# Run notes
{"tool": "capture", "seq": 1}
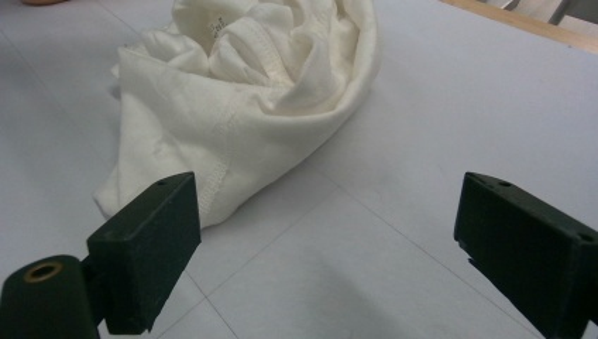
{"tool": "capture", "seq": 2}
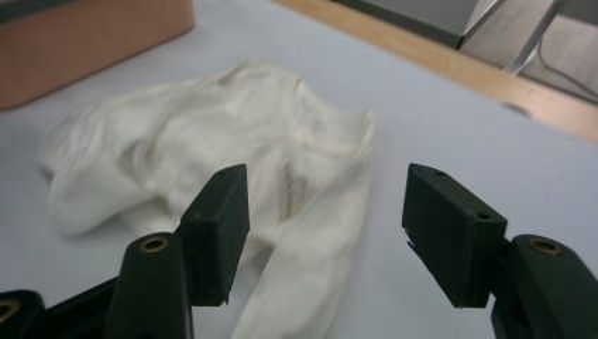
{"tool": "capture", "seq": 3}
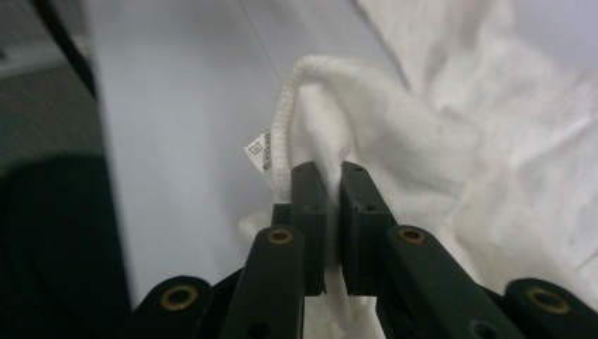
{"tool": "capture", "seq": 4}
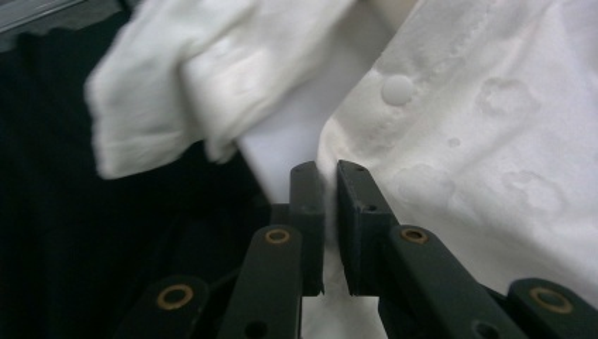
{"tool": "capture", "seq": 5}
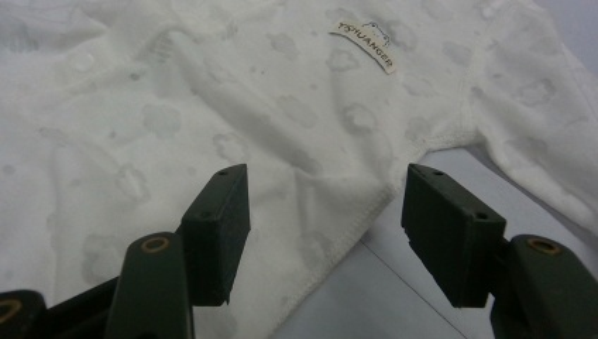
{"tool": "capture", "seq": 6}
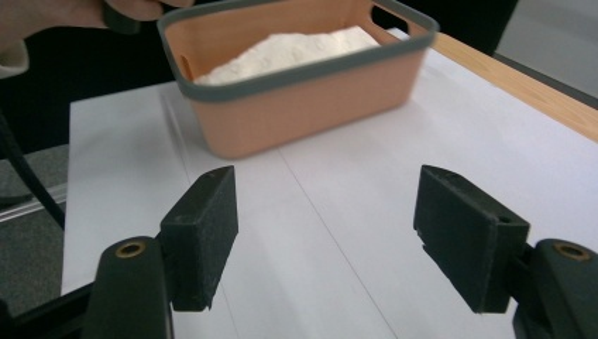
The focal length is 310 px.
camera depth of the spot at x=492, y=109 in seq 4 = 0.110 m.
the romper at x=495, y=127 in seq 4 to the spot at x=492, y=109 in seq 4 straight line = 0.007 m.
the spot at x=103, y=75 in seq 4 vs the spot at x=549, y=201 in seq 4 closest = The spot at x=549, y=201 in seq 4.
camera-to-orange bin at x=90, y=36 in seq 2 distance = 0.307 m.
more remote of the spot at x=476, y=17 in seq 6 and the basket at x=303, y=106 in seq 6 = The spot at x=476, y=17 in seq 6.
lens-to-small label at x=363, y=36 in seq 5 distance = 0.161 m.
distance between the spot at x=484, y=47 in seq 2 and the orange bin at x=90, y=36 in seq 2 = 1.774 m.
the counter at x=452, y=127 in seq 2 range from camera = 0.291 m.
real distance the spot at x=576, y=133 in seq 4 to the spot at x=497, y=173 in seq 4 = 0.035 m.
